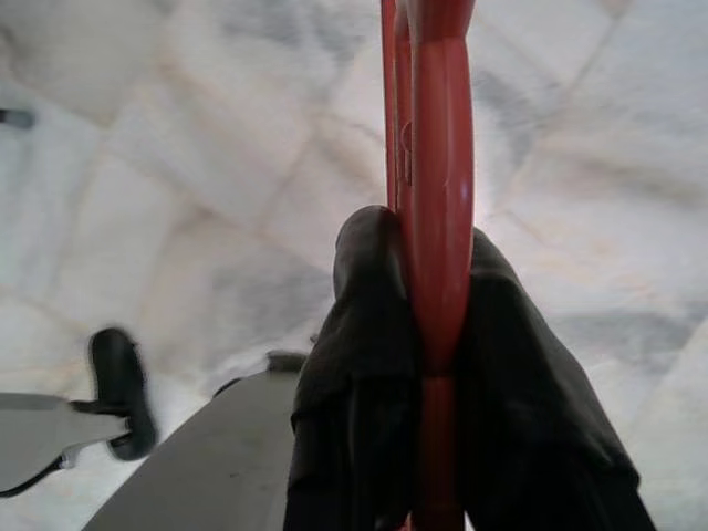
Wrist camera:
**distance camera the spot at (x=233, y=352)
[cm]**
About 62.7 centimetres from the camera.

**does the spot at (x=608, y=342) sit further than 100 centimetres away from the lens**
No.

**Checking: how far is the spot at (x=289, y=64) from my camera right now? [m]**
0.620 metres.

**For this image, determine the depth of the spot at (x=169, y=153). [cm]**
62.3 centimetres, roughly.

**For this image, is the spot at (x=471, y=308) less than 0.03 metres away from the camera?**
No.

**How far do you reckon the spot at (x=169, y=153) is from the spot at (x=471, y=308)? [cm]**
Approximately 64.2 centimetres.

